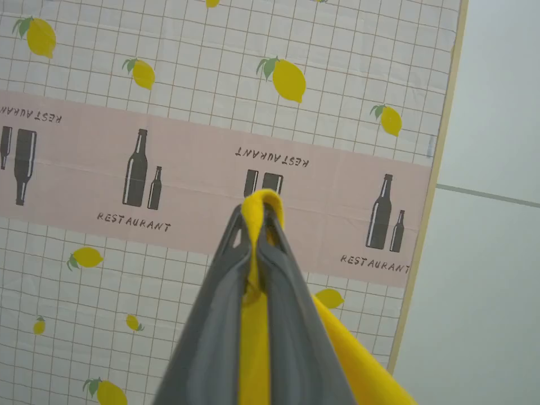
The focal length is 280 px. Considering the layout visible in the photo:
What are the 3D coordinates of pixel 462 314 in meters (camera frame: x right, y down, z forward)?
(0.595, 0.347, 0.910)

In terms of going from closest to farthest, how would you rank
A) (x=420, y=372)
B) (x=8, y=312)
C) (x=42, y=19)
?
(x=42, y=19) < (x=8, y=312) < (x=420, y=372)

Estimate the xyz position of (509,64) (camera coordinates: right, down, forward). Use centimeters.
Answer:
(71.1, -41.1, 84.3)

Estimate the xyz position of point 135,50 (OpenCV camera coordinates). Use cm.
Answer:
(-30.7, -35.0, 59.0)

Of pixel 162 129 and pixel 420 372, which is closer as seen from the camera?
pixel 162 129

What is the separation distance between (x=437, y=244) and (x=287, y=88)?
0.65 m

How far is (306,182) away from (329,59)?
0.954ft

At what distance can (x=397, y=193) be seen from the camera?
69.9 cm

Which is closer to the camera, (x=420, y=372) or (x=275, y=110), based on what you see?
(x=275, y=110)

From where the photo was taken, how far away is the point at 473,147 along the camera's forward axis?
857 millimetres

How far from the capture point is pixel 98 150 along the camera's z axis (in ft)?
1.98

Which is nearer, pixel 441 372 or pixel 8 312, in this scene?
pixel 8 312

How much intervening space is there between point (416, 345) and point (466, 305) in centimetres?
19.7

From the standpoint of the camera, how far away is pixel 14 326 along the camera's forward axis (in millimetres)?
622

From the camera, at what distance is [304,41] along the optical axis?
634mm

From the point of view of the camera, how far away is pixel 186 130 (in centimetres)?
62.1

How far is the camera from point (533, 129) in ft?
2.87

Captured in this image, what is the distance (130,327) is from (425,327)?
0.86 meters

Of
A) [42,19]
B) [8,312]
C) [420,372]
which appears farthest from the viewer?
[420,372]

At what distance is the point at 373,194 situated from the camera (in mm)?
691

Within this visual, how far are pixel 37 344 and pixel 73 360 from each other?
102 millimetres

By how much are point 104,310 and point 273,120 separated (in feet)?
2.02

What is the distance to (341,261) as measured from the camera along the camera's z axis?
2.286 feet
